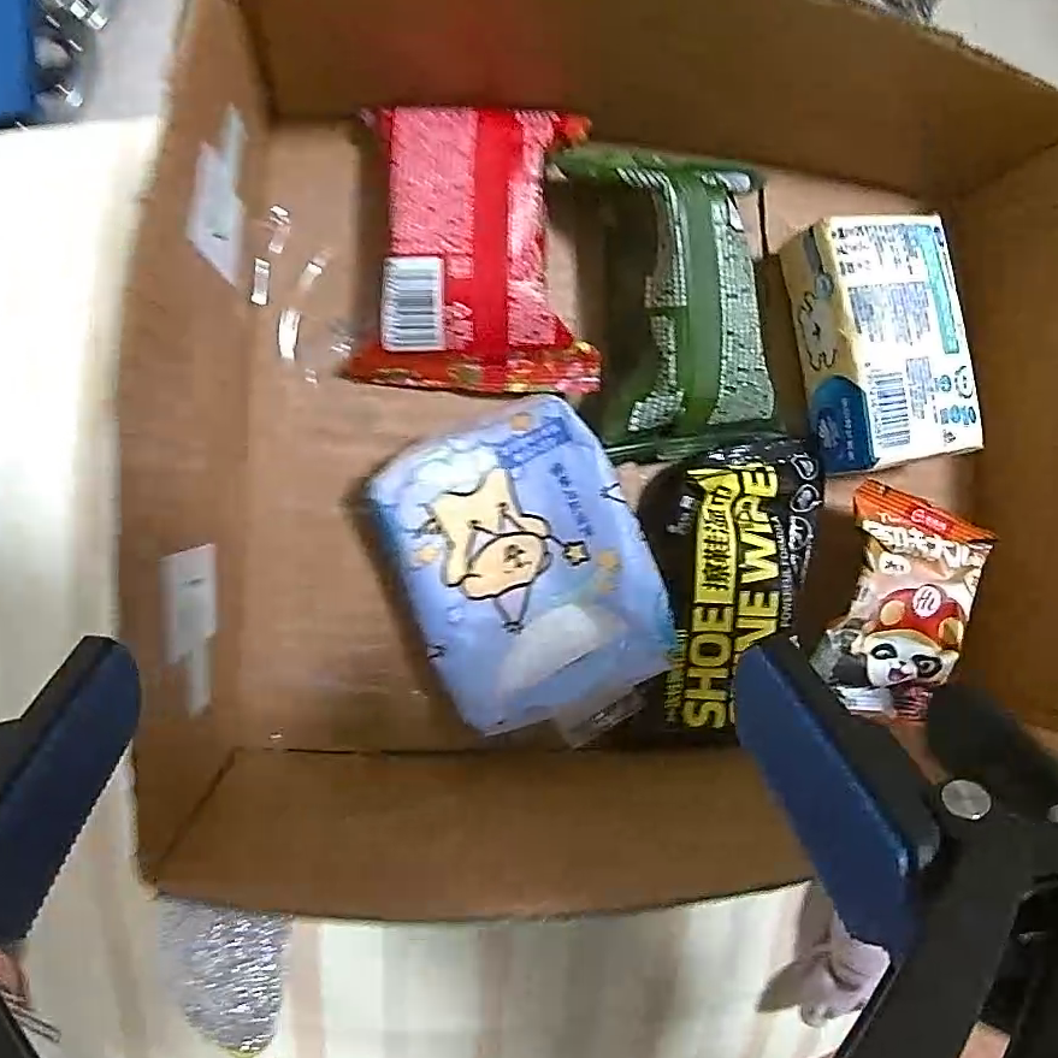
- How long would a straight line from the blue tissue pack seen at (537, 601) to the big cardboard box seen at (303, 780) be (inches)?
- Just about 3.5 in.
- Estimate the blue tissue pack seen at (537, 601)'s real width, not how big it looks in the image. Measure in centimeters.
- It measures about 6.8 cm.
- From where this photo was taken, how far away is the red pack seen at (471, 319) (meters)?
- About 0.207 m.
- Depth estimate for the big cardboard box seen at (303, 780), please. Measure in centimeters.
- Somewhere near 20.0 cm.
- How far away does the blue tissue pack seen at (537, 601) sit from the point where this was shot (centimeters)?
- Roughly 20.8 cm.
